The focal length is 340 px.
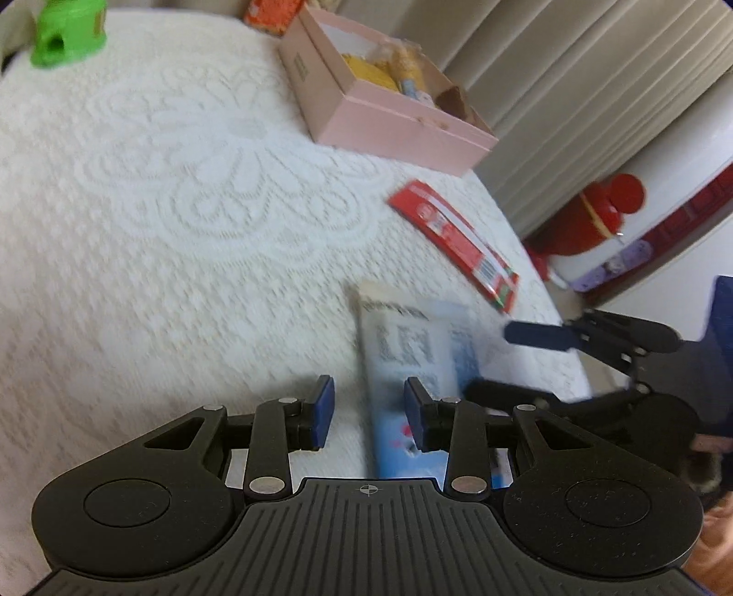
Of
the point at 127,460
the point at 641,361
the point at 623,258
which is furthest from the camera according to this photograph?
the point at 623,258

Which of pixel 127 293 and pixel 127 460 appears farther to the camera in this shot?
pixel 127 293

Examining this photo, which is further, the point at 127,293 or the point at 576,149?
the point at 576,149

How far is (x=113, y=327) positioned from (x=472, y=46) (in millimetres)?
625

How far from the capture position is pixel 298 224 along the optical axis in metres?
0.201

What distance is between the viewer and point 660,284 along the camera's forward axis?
4.520 ft

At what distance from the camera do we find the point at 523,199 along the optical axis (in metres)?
1.032

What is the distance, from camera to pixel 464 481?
0.203 feet

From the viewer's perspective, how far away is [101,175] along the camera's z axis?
0.139 m

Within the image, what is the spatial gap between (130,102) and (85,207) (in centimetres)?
10.9

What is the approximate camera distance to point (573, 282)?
1.631 m

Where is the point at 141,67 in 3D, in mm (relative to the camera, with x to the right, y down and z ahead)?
(-198, -206, 190)

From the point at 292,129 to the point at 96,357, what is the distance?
0.221 m

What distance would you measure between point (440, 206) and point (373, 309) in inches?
5.78

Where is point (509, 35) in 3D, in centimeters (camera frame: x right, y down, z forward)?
(23.5, -45.7, 40.9)

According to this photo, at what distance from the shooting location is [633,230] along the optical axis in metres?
1.266

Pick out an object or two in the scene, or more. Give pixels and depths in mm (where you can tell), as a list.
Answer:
- pink box (390, 119): 259 mm
- lace-covered table (183, 206)

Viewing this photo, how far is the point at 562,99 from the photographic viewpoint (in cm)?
59.9
